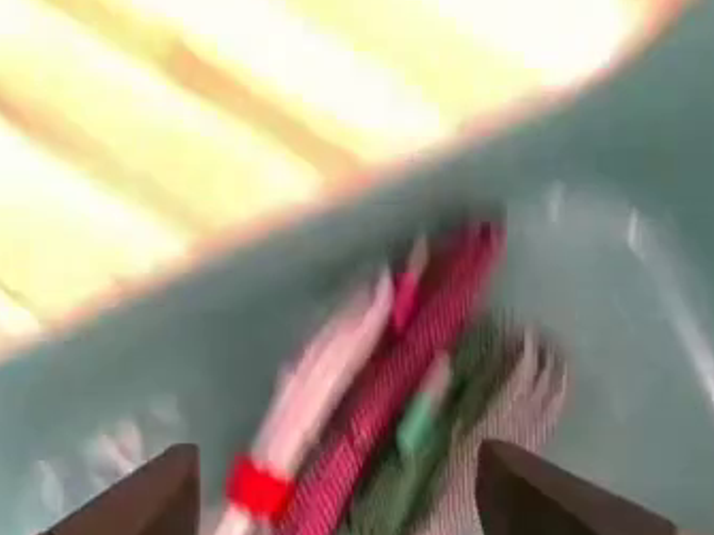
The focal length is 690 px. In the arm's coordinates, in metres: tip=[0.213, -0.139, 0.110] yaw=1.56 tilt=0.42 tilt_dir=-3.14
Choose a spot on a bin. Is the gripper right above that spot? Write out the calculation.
Bin: pixel (710, 192)
Spot straight below the gripper: (319, 430)
Offset right in the picture ≈ 0.136 m
Offset up in the picture ≈ 0.080 m
Picture right, in the arm's axes = (cos(yaw), sin(yaw)) = (cos(1.56), sin(1.56)) = (0.011, 1.000)
Picture up, in the arm's axes = (-sin(yaw), cos(yaw)) = (-1.000, 0.011)
Move = offset right * picture right + offset up * picture up = 0.136 * (0.011, 1.000) + 0.080 * (-1.000, 0.011) = (-0.079, 0.137) m
Target = tip + move = (0.213, -0.139) + (-0.079, 0.137) = (0.134, -0.002) m
Length of the move = sqrt((-0.079)^2 + 0.137^2) = 0.158 m
Lined up (within 0.02 m)? 0.158 >= 0.02, so no
